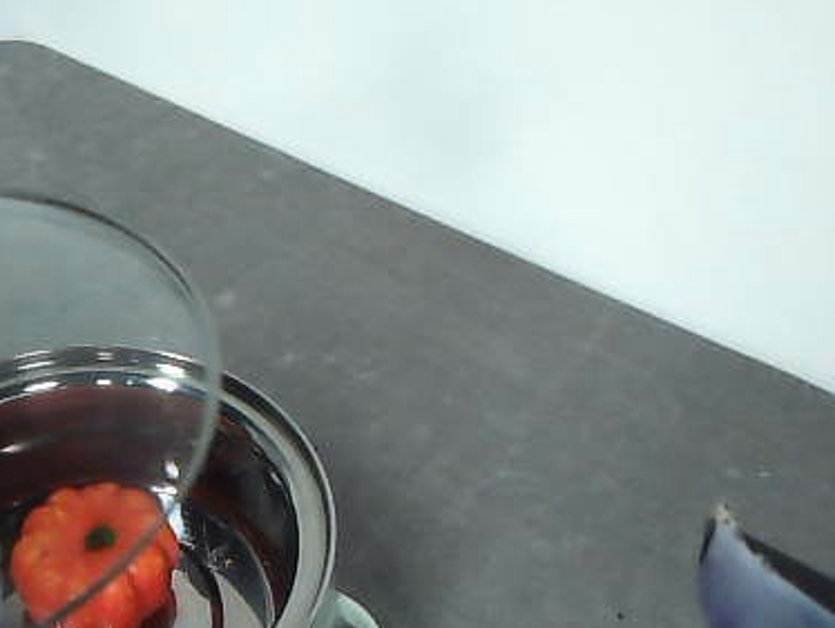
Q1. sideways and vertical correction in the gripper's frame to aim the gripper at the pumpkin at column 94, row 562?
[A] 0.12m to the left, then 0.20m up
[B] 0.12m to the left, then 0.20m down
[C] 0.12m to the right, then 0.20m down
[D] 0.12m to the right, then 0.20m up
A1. [B] 0.12m to the left, then 0.20m down

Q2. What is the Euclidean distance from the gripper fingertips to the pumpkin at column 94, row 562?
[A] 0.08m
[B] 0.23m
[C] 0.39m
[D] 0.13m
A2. [C] 0.39m

